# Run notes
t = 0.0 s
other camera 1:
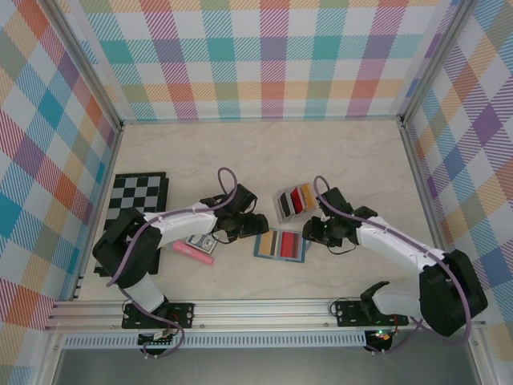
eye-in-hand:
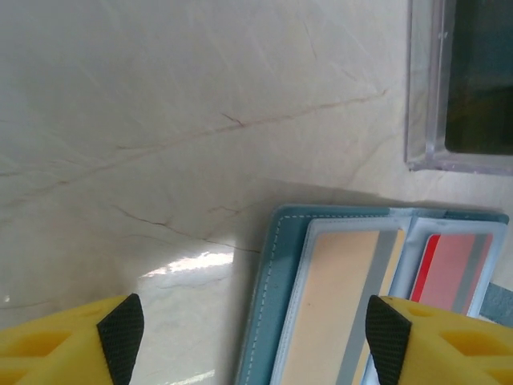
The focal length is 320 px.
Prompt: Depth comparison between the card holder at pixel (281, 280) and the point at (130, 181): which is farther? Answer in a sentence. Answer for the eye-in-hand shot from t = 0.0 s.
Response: My answer is the card holder at pixel (281, 280).

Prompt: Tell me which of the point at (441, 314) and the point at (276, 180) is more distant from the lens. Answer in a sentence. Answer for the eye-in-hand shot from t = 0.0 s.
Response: The point at (276, 180) is the more distant one.

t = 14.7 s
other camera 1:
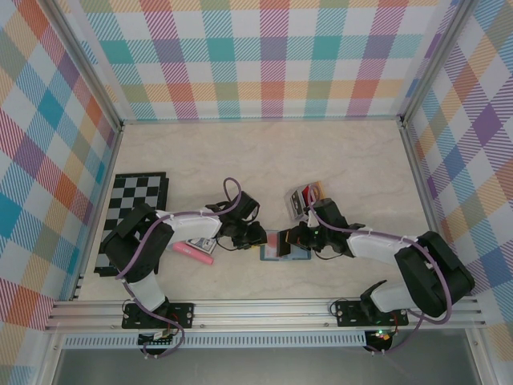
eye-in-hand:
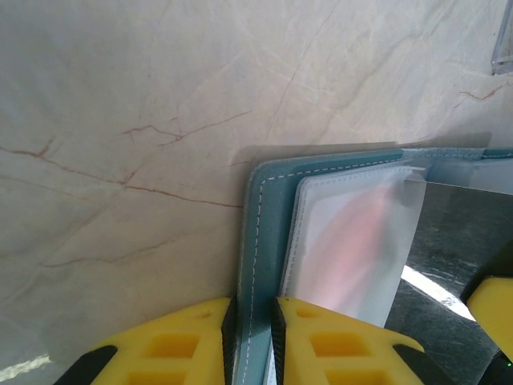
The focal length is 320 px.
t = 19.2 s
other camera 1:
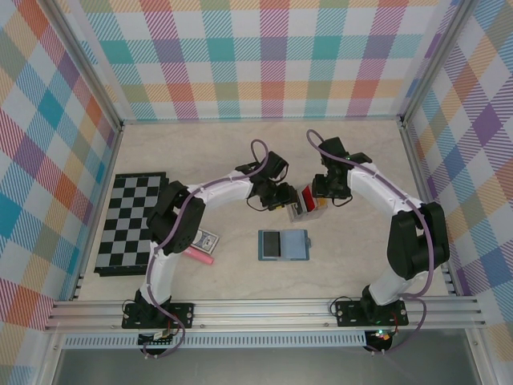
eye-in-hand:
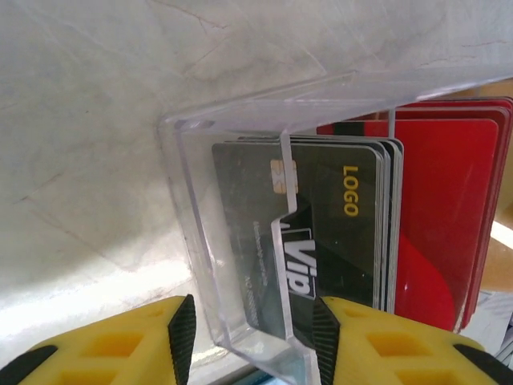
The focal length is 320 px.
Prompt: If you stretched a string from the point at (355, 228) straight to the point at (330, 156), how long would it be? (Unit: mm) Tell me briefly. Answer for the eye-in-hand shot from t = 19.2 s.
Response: Close to 23 millimeters.

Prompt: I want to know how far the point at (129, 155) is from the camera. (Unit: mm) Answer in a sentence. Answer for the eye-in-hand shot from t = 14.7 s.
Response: I'd say 60 millimeters.

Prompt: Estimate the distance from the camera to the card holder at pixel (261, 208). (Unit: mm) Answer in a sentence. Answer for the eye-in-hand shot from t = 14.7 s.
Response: Its depth is about 77 millimeters.

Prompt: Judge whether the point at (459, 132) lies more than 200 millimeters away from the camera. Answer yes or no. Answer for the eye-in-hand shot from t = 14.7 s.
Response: No

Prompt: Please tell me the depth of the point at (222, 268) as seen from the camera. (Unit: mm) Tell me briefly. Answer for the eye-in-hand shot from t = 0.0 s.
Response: Close to 112 millimeters.

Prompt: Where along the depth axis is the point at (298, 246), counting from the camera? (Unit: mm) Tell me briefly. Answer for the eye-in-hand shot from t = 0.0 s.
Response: 114 millimeters from the camera.

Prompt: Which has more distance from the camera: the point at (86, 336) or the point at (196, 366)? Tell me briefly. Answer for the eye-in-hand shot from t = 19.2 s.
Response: The point at (196, 366).

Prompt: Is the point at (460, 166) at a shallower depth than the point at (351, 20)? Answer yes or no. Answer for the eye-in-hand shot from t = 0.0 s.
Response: No

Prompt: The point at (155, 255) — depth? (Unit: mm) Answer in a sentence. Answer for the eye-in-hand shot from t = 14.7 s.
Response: It's about 72 millimeters away.

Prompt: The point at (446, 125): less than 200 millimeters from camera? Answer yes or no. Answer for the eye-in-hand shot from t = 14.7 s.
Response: Yes

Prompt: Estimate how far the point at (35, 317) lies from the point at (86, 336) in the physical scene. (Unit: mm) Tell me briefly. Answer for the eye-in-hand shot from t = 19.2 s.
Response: Around 50 millimeters, point to point.

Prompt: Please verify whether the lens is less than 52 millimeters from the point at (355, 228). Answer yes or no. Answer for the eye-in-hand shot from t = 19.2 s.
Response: No

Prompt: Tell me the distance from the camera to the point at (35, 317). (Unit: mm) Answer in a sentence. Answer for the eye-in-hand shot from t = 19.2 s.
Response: I'd estimate 100 millimeters.

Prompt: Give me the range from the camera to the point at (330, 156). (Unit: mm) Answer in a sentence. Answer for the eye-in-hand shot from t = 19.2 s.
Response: The camera is 90 millimeters from the point at (330, 156).

